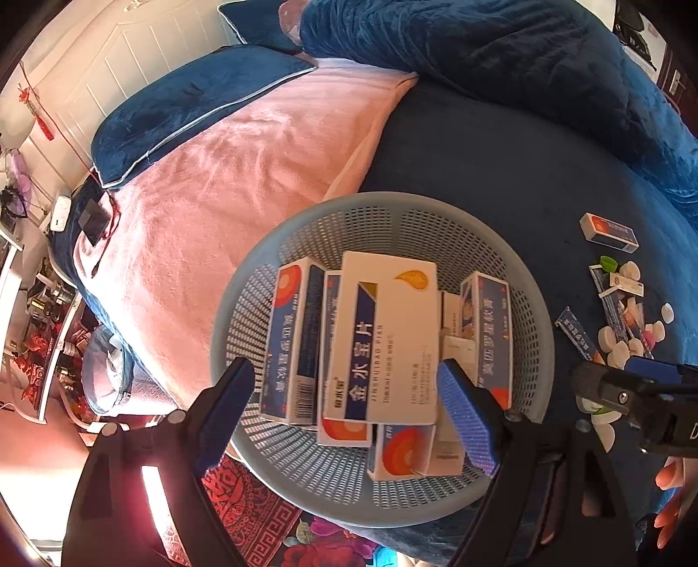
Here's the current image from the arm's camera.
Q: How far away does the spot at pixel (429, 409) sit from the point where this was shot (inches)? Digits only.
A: 5.3
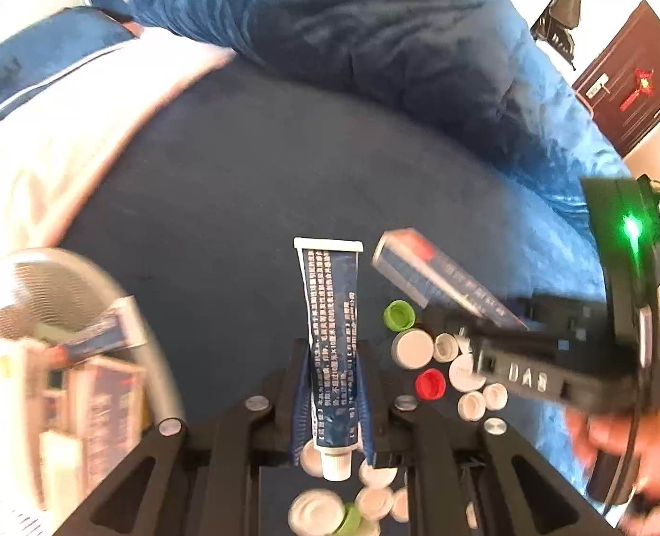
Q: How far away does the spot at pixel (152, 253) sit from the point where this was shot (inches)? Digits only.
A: 9.5
